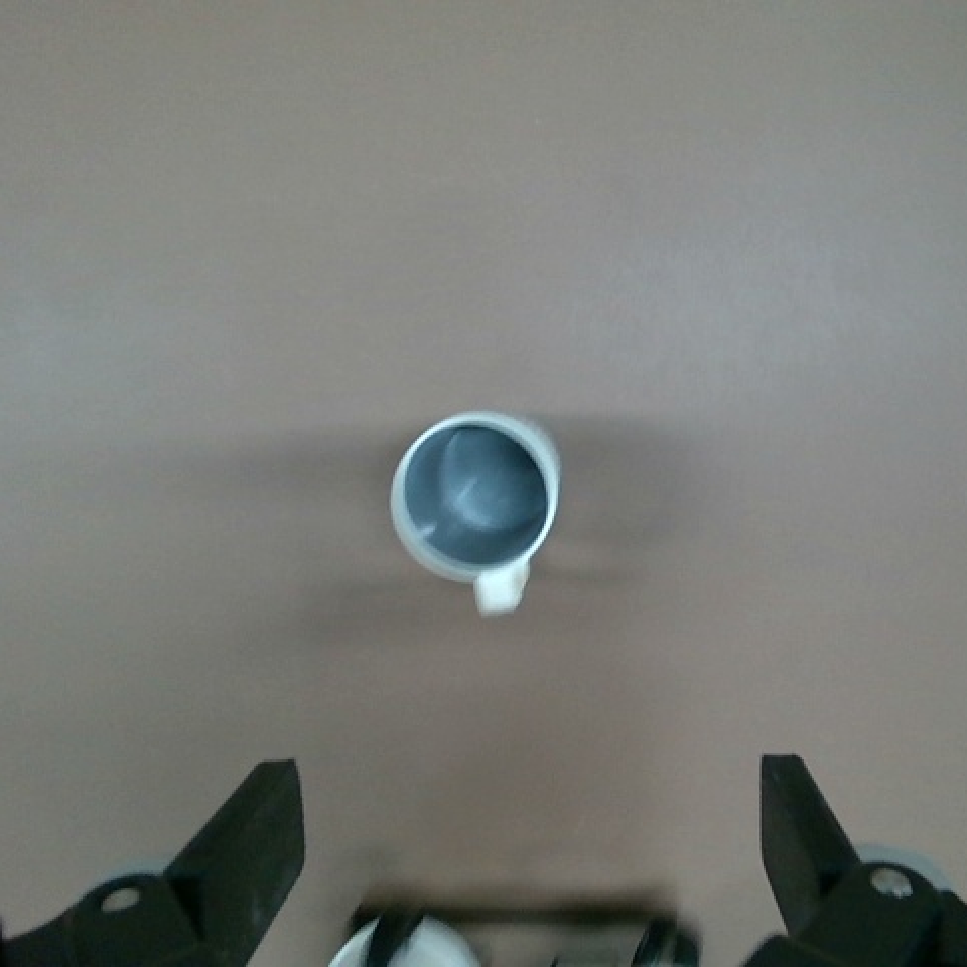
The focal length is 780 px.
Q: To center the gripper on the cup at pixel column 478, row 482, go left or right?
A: Left, as far as I can tell.
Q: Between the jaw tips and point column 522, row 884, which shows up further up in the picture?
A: The jaw tips are further up in the picture.
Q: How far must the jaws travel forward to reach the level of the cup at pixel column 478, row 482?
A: Estimated 0.324 m.
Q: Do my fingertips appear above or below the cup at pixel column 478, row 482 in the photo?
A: The fingertips appear below the cup at pixel column 478, row 482 in the photo.
